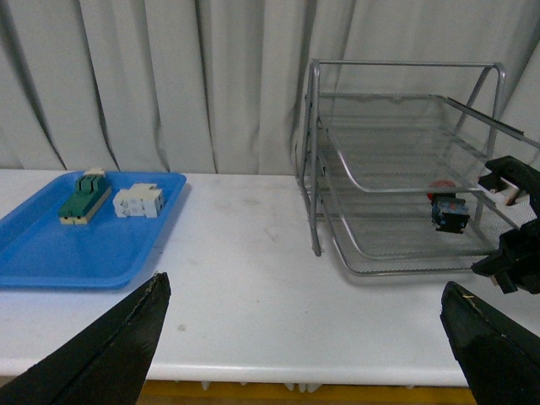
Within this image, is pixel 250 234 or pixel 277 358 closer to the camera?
pixel 277 358

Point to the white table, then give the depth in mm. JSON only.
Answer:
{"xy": [245, 288], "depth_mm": 457}

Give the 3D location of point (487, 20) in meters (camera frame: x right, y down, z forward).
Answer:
(0.369, -0.317, 0.567)

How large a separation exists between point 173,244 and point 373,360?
1.120 feet

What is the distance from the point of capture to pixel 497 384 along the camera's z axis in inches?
3.03

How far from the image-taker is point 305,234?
56.3 centimetres

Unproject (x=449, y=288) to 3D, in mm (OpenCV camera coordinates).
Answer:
(52, 23, 96)

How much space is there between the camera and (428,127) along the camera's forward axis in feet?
2.206

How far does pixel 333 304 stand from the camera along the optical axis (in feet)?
1.421

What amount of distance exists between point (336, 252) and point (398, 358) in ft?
0.607

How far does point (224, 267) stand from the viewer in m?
0.493

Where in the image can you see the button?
[446, 208]

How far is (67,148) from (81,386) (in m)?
0.754

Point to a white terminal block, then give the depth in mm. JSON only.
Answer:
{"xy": [139, 202], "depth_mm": 567}

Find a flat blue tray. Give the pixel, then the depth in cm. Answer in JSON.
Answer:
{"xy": [77, 245], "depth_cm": 52.9}

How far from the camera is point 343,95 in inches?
25.14

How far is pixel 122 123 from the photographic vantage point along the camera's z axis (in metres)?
0.659

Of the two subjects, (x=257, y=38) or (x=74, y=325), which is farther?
(x=257, y=38)

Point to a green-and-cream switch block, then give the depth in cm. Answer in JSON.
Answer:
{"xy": [85, 197], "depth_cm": 58.2}

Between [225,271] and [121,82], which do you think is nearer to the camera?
[225,271]

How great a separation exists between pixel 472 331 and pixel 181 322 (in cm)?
37.2

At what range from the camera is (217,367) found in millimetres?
354
